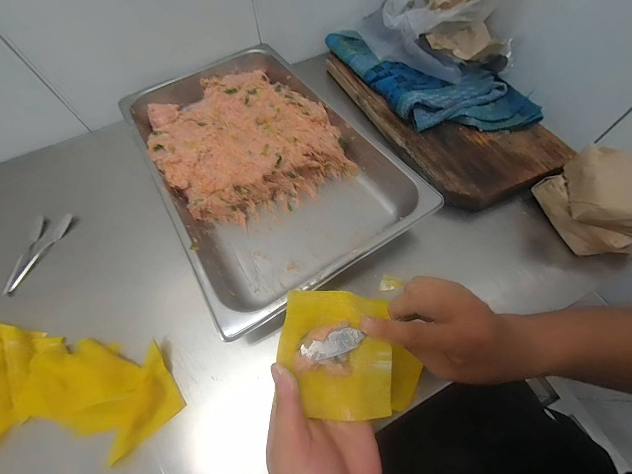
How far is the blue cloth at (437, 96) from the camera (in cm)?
50.6
